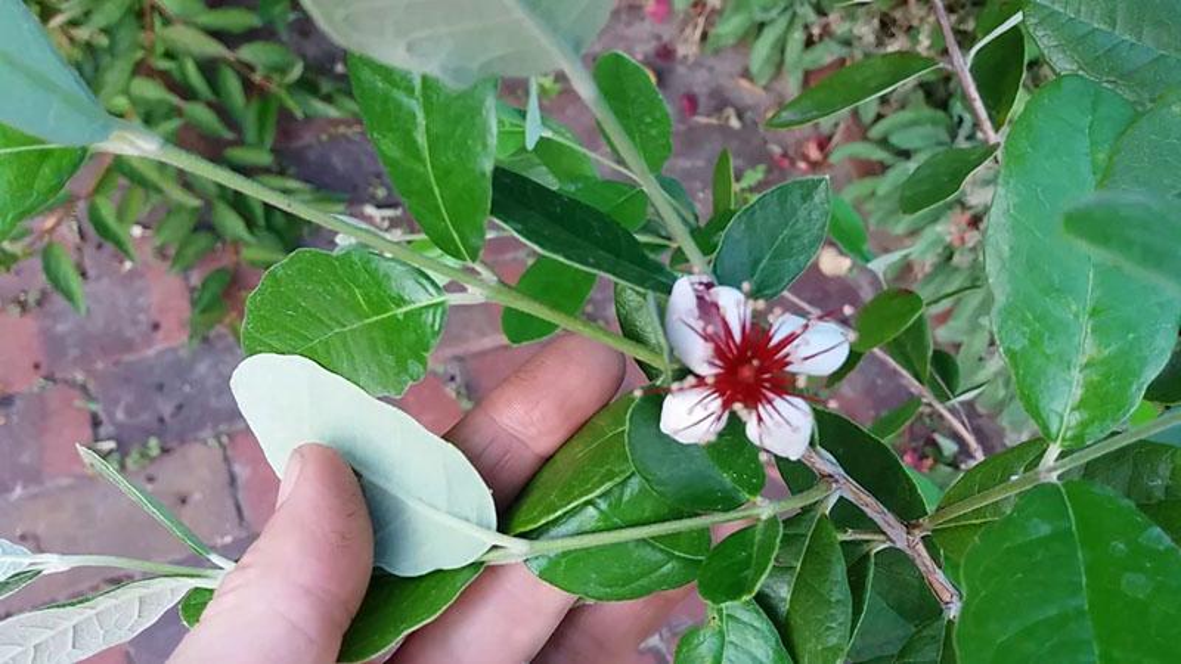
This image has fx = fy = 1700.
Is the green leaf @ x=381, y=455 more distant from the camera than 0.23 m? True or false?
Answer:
true
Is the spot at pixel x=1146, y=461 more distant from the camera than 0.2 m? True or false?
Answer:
true
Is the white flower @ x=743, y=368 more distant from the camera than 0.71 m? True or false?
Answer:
false
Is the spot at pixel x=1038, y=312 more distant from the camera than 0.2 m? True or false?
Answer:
true
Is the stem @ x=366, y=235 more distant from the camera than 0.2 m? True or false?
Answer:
true
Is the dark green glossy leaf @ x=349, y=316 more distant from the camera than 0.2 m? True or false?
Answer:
true
